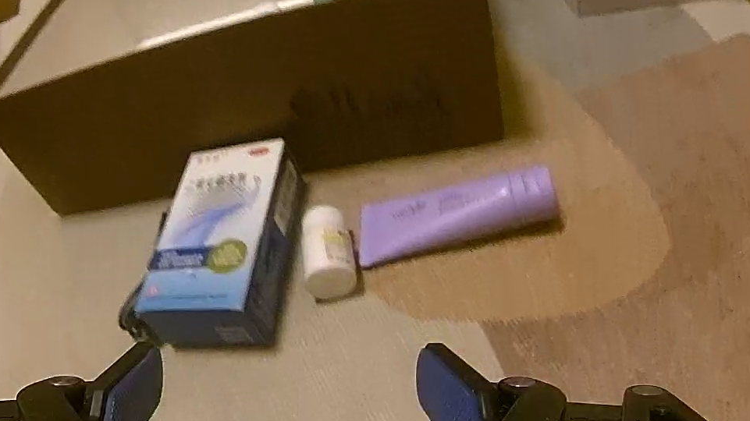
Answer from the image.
estimated depth of the purple tube at pixel x=510, y=200 (centimeters): 28.4
breadth of the purple tube at pixel x=510, y=200 (centimeters): 3.1
